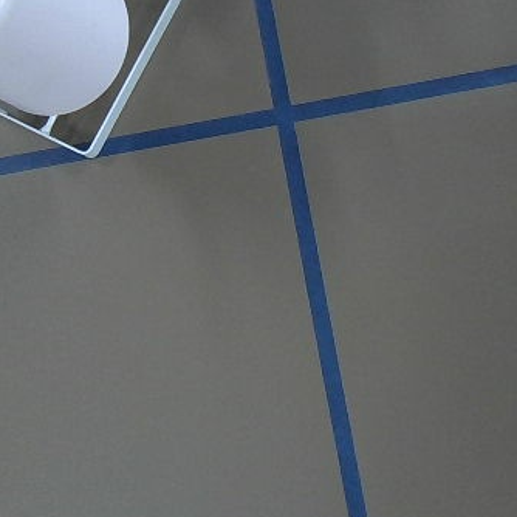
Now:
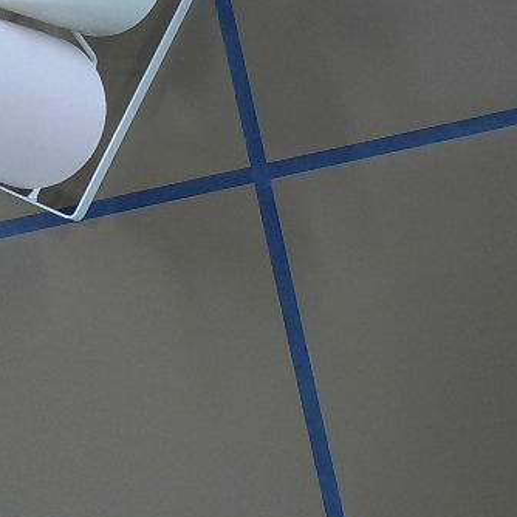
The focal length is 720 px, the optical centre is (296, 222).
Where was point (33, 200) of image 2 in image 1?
[46, 134]
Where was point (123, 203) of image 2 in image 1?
[139, 141]
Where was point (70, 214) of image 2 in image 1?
[84, 150]
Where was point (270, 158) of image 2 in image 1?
[294, 100]
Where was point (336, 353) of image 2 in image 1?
[356, 305]
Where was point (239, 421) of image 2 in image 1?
[253, 371]
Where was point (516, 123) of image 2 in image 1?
out of view
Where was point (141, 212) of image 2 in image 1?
[158, 152]
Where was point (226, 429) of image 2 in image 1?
[240, 378]
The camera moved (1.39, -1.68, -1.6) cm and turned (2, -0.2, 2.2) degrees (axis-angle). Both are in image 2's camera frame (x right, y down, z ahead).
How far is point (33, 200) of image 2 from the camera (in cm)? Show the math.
In image 1: (46, 134)
Lens distortion: small
Without the rotation = (46, 134) rotated by (-2, 0.2, -2.2) degrees = (47, 169)
Shift in y = 169 - 200 = -31 px
Pixels from centre = 169 - 222 = -53 px
Depth = (focal length * move down - pixels from centre * move ahead) / shift = (720 * (-1.68) - (-53) * (-1.6)) / (-31) = (-1209.6 - 84.8) / (-31) = -1294.4 / (-31) = 41.8 cm
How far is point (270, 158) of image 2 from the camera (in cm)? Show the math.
In image 1: (294, 100)
Lens distortion: small
Without the rotation = (294, 100) rotated by (-2, 0.2, -2.2) degrees = (292, 126)
Shift in y = 126 - 158 = -32 px
Pixels from centre = 126 - 222 = -96 px
Depth = (focal length * move down - pixels from centre * move ahead) / shift = (720 * (-1.68) - (-96) * (-1.6)) / (-32) = (-1209.6 - 153.6) / (-32) = -1363.2 / (-32) = 42.6 cm
